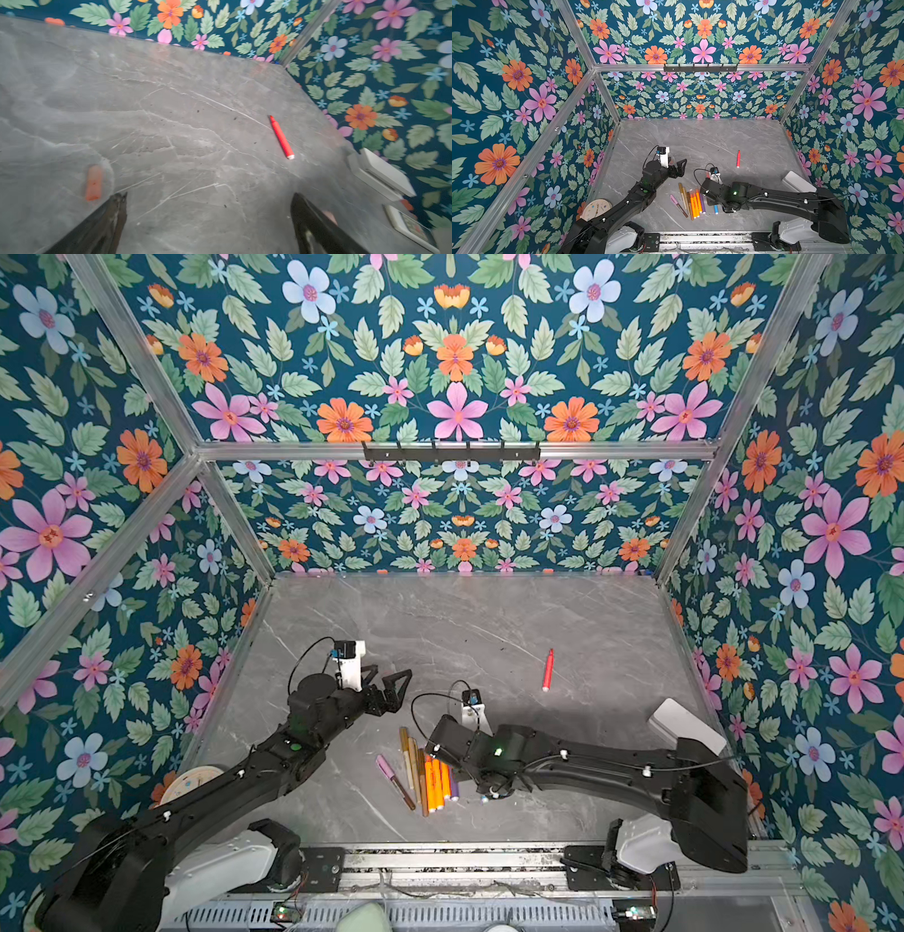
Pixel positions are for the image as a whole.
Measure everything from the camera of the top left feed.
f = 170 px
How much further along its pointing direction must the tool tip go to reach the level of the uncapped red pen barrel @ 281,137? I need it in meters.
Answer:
0.284
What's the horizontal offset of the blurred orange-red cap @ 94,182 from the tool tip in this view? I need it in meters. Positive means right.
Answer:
-0.142
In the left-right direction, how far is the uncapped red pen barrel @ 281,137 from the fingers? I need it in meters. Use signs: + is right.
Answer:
0.188
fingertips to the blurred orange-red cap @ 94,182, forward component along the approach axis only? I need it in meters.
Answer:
0.090
